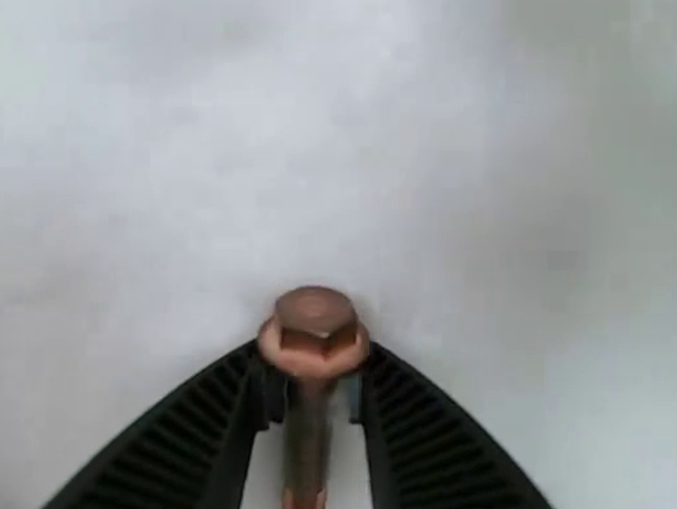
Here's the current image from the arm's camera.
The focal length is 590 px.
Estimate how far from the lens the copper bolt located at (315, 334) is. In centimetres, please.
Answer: 11.5 centimetres from the camera.
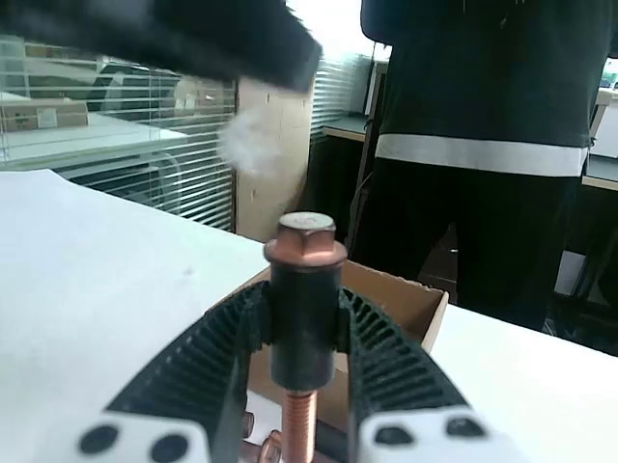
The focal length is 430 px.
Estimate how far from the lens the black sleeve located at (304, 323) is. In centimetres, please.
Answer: 12.5 centimetres from the camera.
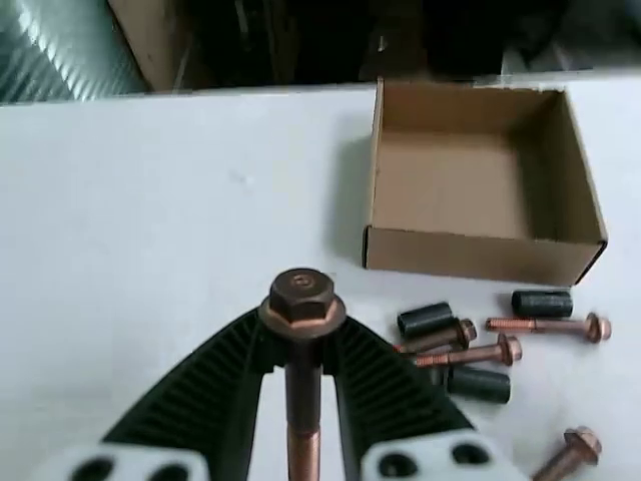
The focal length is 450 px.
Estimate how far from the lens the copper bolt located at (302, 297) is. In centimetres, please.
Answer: 11.9 centimetres from the camera.
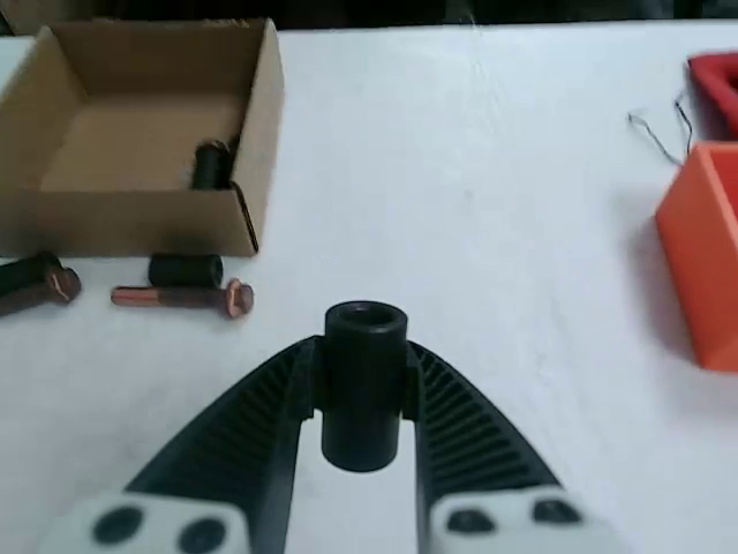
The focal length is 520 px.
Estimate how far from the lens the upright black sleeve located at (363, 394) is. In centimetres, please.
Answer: 12.8 centimetres from the camera.
